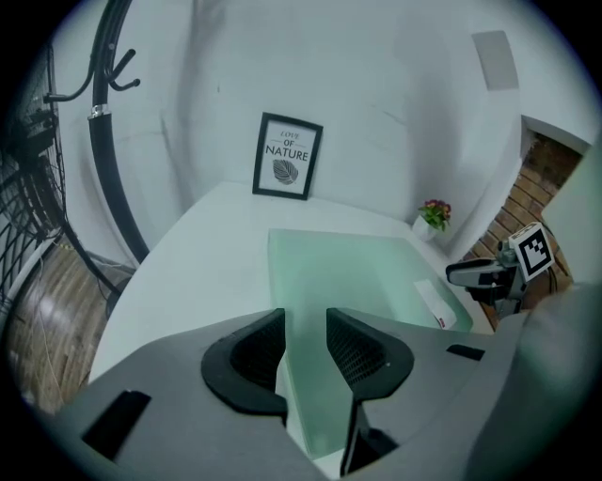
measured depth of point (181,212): 41.7 centimeters.
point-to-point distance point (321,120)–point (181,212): 54.4 centimeters.
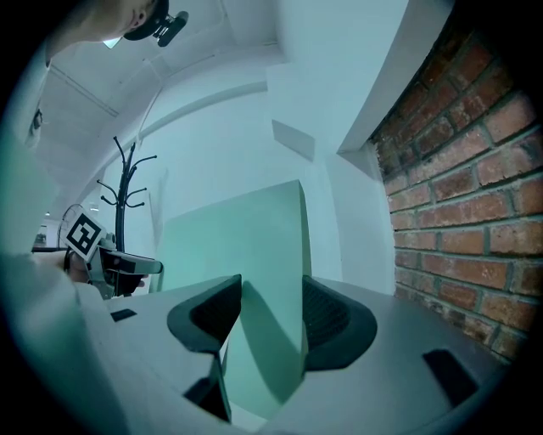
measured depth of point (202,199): 63.7 centimeters.
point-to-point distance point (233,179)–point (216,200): 13.8 centimeters.
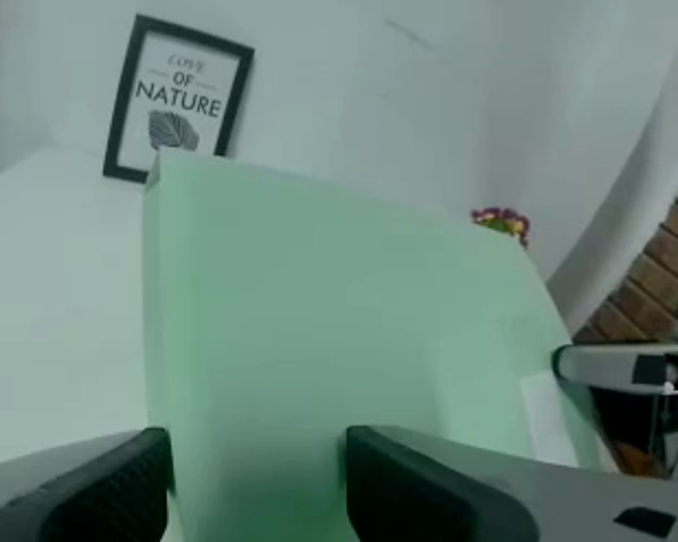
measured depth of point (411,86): 46.5 centimeters.
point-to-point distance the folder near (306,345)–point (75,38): 47.7 centimeters.
